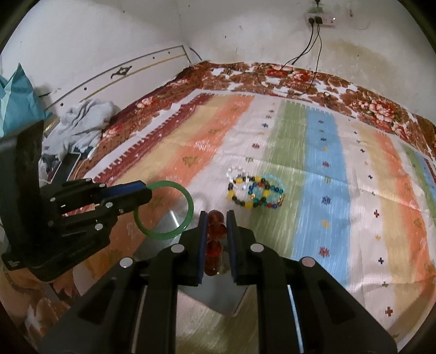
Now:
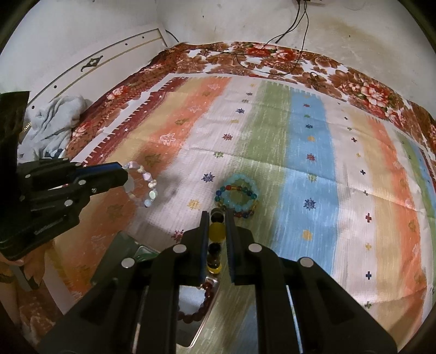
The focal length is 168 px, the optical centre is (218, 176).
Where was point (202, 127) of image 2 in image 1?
[233, 136]
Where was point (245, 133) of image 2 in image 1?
[271, 143]
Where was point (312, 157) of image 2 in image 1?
[326, 164]
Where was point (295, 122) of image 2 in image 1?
[311, 136]
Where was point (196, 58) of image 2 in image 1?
[220, 77]
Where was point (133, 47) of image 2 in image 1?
[160, 61]
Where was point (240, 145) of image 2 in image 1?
[267, 153]
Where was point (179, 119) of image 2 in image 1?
[212, 129]
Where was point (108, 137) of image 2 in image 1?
[141, 140]
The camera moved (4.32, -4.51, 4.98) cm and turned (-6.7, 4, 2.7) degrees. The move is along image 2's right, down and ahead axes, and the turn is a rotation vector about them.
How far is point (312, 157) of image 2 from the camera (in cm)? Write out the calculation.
In image 1: (326, 164)
Lens distortion: too large to triangulate
Depth by eye ≈ 32.1 cm
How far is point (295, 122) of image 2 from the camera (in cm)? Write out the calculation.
In image 1: (311, 136)
Lens distortion: too large to triangulate
Depth by eye ≈ 39.5 cm
